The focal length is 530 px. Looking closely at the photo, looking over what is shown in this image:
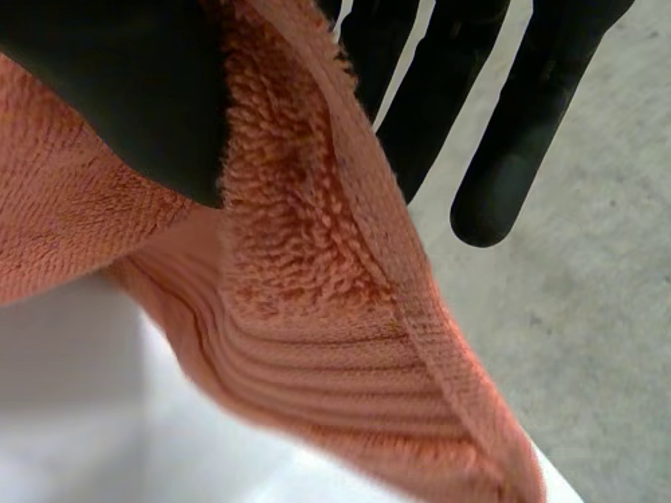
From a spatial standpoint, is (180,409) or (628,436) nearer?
(180,409)

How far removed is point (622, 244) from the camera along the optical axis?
1.951 feet

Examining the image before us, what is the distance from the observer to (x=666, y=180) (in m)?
0.56

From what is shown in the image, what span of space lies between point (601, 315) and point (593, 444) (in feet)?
0.54

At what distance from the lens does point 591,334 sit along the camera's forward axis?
630 millimetres

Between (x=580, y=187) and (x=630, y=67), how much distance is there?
13.4cm

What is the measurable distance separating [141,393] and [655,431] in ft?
1.88

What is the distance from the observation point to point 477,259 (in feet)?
2.20

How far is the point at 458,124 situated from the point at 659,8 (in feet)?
0.76

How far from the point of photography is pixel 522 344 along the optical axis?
26.31 inches

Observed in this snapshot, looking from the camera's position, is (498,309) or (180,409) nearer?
(180,409)

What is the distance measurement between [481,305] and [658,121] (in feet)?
0.94

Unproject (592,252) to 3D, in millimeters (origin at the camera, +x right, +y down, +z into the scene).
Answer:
(292, 1, 611)

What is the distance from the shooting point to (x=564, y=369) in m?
0.65

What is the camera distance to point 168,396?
37.3cm

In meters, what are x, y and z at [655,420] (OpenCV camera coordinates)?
(0.364, 0.192, 0.619)

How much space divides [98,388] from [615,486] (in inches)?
24.10

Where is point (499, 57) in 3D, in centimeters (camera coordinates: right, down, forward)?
(19.0, -22.5, 60.5)

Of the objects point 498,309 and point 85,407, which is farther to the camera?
point 498,309

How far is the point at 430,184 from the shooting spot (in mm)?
679

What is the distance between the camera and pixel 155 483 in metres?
0.34
